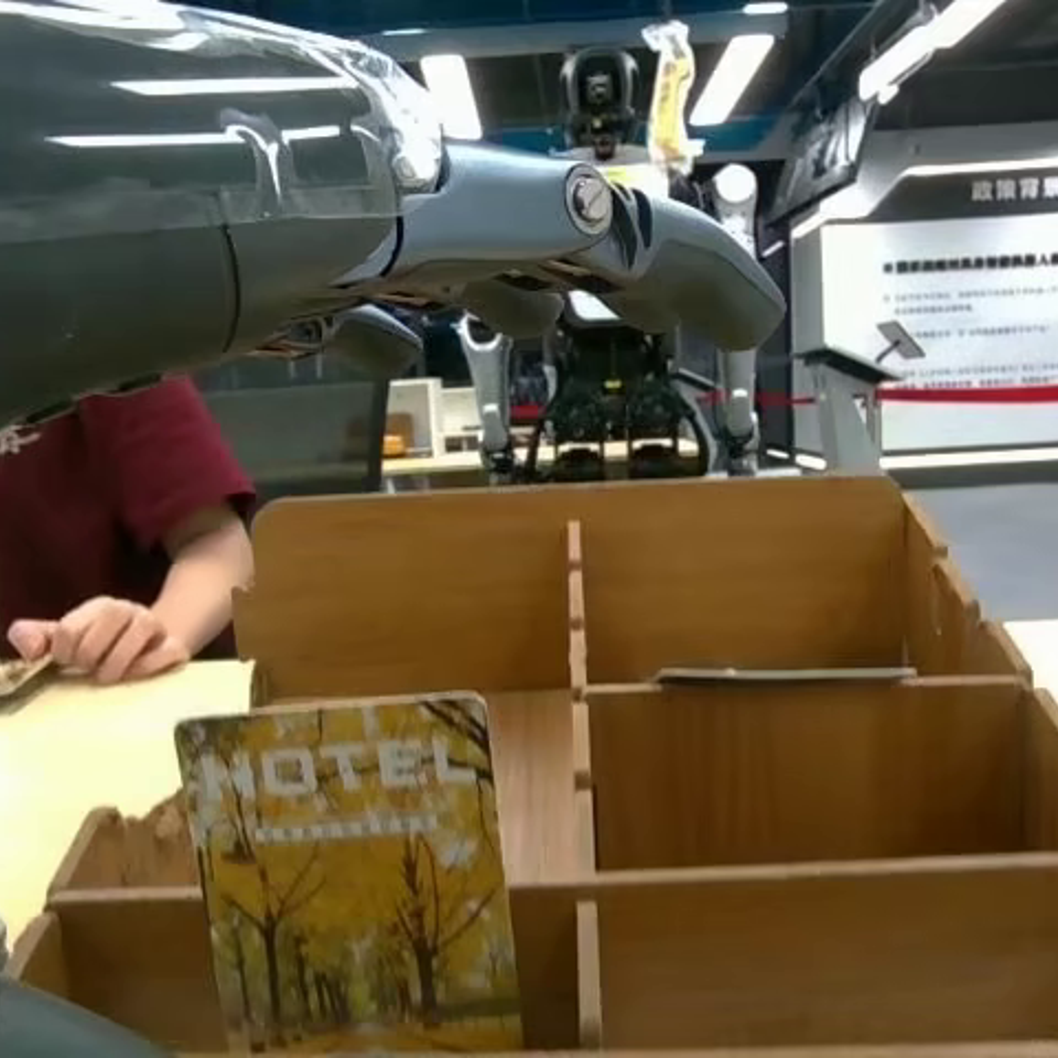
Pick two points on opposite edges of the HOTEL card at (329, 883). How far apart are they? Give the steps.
Actual size ≈ 5.3 cm
Opposite edges: (204, 898), (502, 863)
Apparent size = √((502 - 204)² + (898 - 863)²) = 300 px
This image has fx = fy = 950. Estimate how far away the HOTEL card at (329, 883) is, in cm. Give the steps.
Distance from the camera = focal length · actual size / apparent size = 950 · 5.3 / 300 = 16.8 cm
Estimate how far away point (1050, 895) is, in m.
0.162
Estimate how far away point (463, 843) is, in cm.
16.3
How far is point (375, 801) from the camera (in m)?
0.162
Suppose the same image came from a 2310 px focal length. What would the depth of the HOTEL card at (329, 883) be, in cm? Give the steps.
Distance from the camera = focal length · actual size / apparent size = 2310 · 5.3 / 300 = 40.8 cm
